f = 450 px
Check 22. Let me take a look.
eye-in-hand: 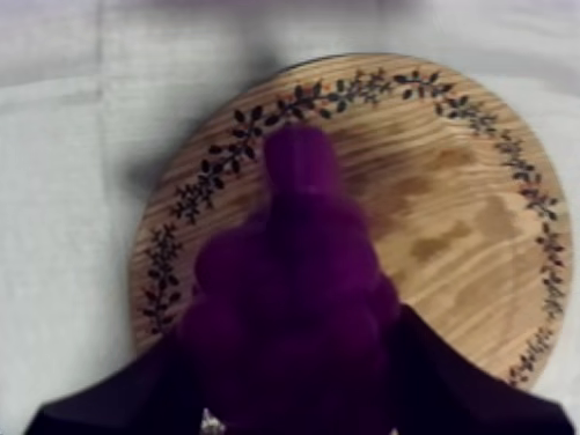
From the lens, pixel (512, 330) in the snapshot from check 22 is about 0.292 m away.
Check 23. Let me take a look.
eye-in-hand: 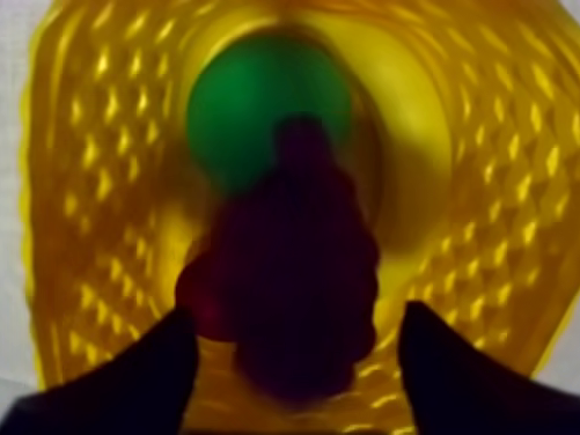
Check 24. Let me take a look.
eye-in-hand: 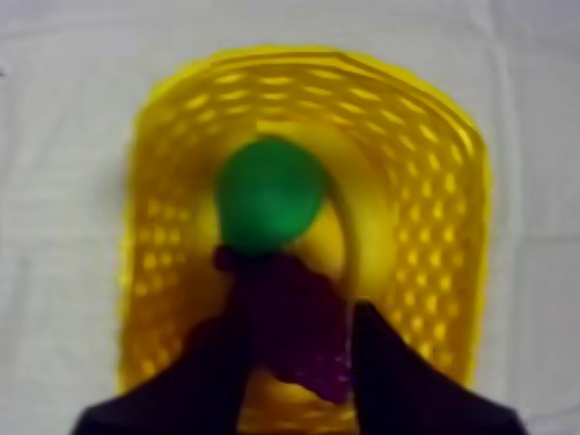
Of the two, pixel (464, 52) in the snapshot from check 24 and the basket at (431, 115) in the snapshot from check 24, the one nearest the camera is the basket at (431, 115) in the snapshot from check 24.
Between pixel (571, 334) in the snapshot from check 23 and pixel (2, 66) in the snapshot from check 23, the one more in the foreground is pixel (2, 66) in the snapshot from check 23.
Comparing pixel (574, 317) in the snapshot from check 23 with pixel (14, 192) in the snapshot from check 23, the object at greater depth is pixel (574, 317) in the snapshot from check 23.
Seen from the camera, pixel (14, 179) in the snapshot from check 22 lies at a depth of 0.240 m.
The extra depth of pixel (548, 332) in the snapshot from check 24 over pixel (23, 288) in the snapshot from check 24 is 0.047 m.
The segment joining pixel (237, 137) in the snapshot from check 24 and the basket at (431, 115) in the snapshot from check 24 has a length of 0.109 m.
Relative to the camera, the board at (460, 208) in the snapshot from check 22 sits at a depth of 0.275 m.
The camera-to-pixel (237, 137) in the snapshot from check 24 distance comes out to 0.255 m.
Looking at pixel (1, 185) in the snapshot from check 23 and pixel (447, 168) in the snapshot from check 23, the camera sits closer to pixel (447, 168) in the snapshot from check 23.
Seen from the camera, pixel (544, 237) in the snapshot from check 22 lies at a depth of 0.280 m.
